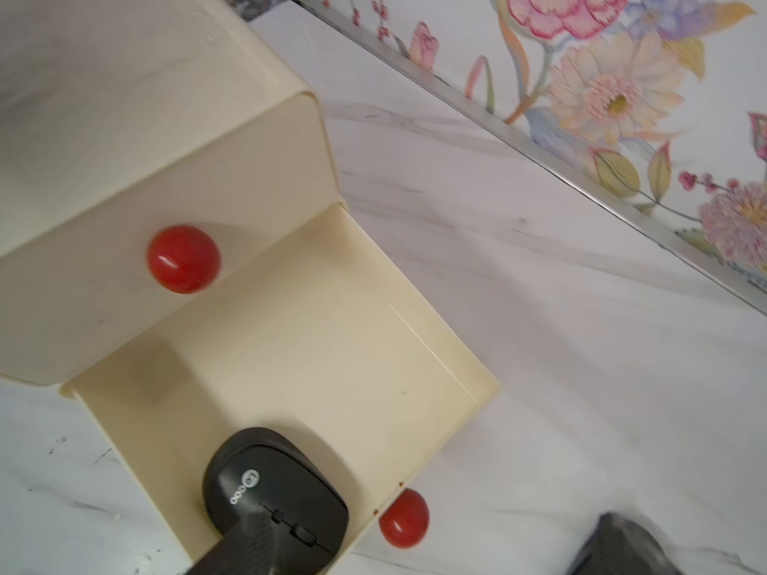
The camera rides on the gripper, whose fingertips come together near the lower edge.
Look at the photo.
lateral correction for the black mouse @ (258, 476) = left
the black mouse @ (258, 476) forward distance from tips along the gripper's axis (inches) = 4.2
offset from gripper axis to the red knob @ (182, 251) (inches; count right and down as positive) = (-4.6, -1.5)
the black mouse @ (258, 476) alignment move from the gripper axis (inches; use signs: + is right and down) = (-4.3, 3.7)
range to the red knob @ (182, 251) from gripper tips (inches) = 6.5
